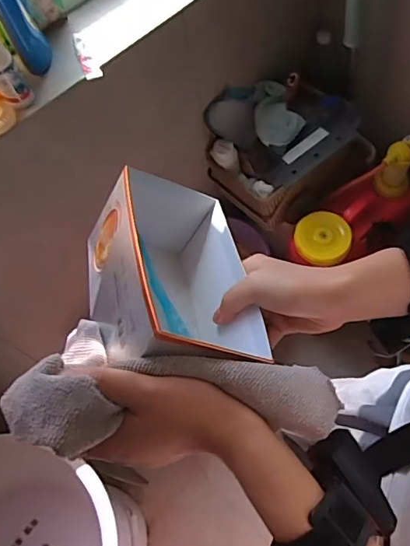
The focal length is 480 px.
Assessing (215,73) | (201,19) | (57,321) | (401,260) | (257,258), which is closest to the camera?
(401,260)

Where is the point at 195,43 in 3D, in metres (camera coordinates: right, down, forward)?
(-0.016, -0.429, 0.889)

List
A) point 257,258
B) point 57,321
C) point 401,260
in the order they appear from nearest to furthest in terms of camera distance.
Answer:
1. point 401,260
2. point 257,258
3. point 57,321

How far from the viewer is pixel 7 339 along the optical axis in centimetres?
104.2

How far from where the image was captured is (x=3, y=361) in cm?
104.8

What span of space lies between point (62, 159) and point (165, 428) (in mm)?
763

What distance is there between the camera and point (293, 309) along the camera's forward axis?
359 mm

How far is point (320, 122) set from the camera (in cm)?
103.7

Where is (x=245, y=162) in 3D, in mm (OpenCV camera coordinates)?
(96, -261, 1118)

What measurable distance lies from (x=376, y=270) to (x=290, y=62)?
864 millimetres

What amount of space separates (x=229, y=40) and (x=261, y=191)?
1.000 ft

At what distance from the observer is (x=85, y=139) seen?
3.086 ft

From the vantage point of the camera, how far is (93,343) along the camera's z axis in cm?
34.4

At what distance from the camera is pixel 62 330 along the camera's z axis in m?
1.12

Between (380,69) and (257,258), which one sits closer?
(257,258)

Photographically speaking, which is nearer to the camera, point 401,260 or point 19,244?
point 401,260

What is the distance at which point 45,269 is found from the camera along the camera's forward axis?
1.05 metres

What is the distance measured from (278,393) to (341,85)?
0.99 meters

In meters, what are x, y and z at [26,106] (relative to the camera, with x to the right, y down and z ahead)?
(-0.264, -0.249, 0.736)

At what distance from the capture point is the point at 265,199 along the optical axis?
40.38 inches

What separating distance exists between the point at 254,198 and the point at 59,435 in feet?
2.83

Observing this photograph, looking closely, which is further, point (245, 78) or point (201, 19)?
point (245, 78)

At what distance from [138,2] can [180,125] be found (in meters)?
0.25
